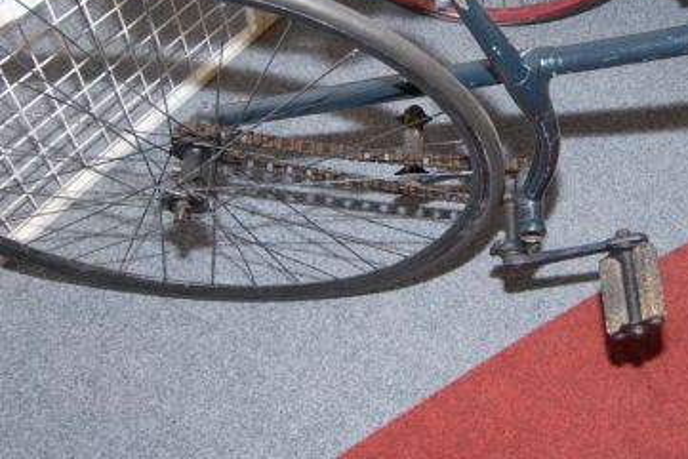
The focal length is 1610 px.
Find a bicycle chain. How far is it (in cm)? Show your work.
Pixel: (334, 151)
Opposite edges: (178, 139), (513, 174)
Apparent span = sqrt((513 - 178)**2 + (174 - 139)**2) = 337 px
Real span ~ 35.9 cm
Depth = focal length * real span / apparent span = 1610 * 35.9 / 337 = 171.5 cm
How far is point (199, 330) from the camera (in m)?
1.78
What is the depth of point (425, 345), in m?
1.78
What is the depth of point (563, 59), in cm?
151.9
